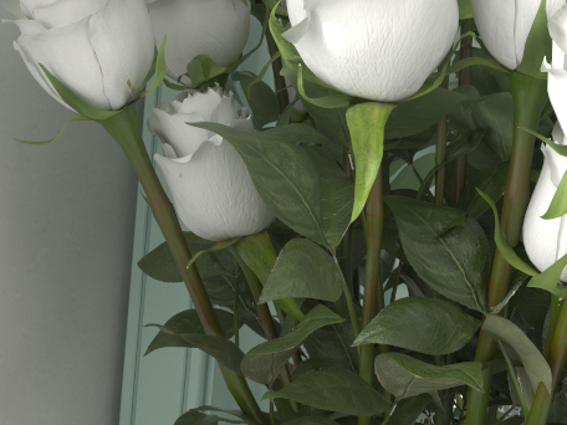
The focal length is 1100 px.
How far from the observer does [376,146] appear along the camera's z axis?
37cm

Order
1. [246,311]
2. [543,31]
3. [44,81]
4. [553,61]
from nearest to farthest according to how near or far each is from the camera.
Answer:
1. [553,61]
2. [543,31]
3. [44,81]
4. [246,311]

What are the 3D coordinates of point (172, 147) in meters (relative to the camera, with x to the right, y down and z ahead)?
(-0.05, -0.03, 0.45)

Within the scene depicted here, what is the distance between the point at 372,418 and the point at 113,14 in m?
0.21

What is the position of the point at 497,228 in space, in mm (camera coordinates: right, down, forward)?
(79, 6, 416)

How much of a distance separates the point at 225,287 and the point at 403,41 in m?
0.22

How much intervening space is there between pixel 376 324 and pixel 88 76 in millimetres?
143

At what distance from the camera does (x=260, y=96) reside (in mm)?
544

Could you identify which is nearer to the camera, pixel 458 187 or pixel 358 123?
pixel 358 123

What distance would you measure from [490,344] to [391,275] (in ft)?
0.70

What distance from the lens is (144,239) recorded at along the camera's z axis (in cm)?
66

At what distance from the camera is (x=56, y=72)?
1.37 feet

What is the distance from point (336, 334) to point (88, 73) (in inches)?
6.5

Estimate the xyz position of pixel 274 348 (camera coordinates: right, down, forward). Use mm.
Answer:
(-4, 52, 424)

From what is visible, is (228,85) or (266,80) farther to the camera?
(266,80)

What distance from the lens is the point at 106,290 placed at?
66 cm

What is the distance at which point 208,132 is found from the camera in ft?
1.45

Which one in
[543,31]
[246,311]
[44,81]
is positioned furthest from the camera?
[246,311]

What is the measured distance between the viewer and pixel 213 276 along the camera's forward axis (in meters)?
0.55

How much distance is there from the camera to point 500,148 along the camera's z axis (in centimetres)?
48

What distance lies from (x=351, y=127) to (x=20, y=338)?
27cm

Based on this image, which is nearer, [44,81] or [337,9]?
[337,9]

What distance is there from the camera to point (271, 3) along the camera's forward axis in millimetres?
516
